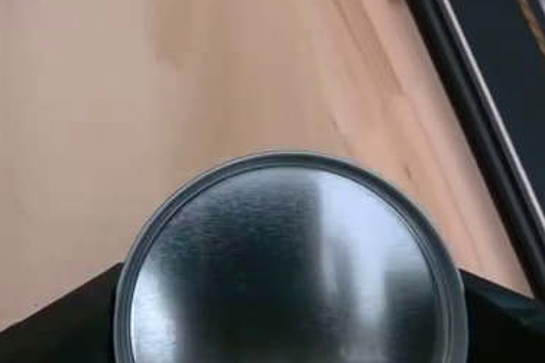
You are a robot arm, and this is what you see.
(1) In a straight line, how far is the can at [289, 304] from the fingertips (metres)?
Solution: My estimate: 0.016 m.
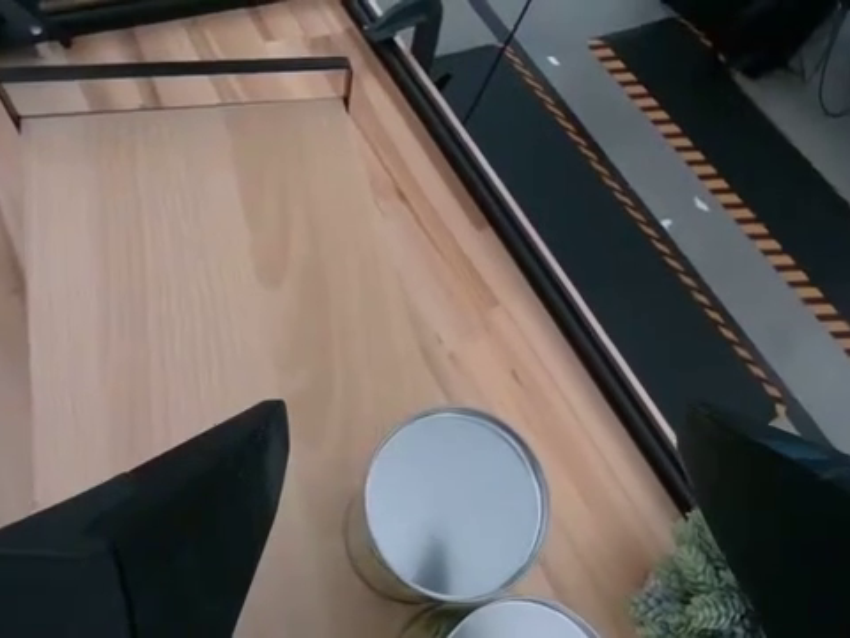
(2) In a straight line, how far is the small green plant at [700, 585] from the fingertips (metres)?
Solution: My estimate: 0.332 m.
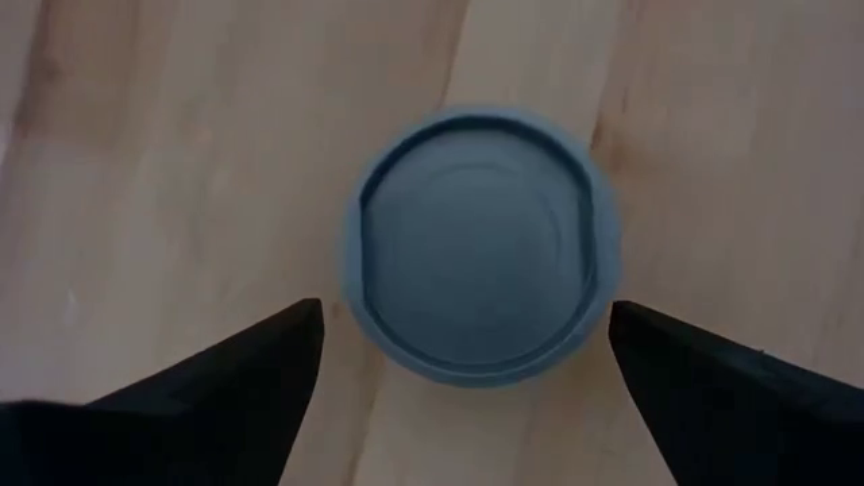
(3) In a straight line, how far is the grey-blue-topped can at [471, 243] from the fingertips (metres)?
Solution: My estimate: 0.020 m.
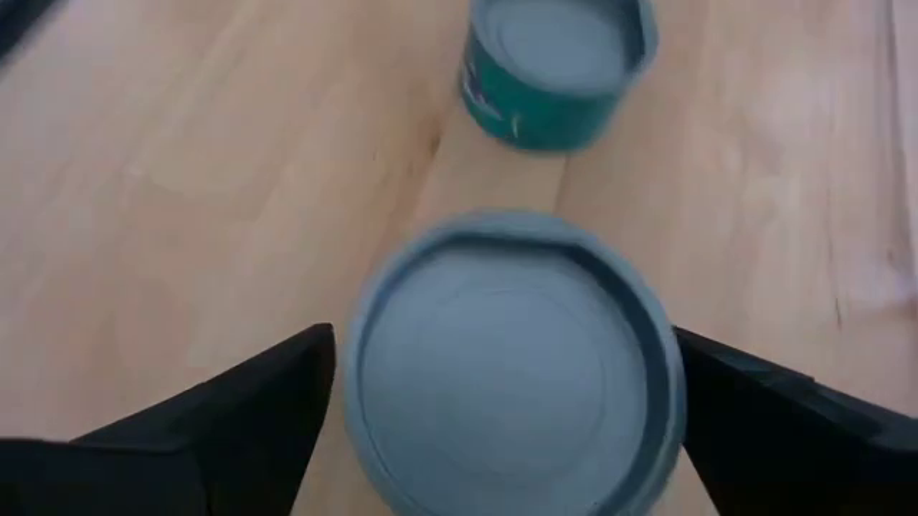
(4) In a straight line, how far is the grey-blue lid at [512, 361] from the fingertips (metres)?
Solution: My estimate: 0.016 m.
